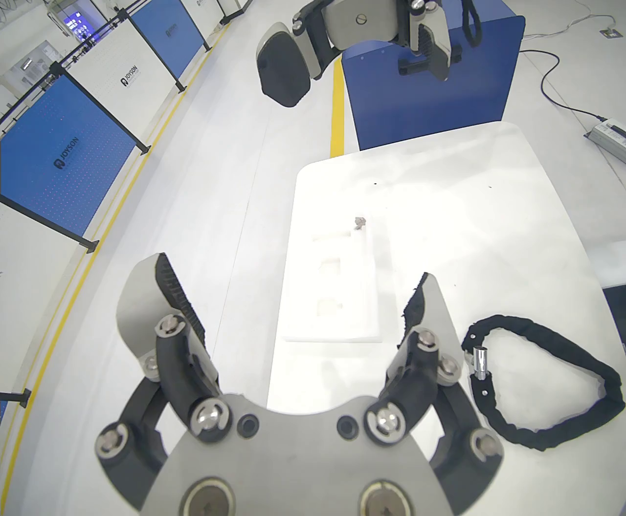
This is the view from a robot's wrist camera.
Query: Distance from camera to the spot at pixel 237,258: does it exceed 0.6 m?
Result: yes
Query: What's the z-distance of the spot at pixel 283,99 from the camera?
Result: 0.21 m
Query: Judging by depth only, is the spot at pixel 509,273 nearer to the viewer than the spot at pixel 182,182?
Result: yes
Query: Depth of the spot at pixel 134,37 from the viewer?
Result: 2.95 m
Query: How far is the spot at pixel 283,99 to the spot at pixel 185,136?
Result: 3.26 m
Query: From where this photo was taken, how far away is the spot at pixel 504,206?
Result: 0.47 m
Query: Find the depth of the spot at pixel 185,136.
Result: 2.81 m
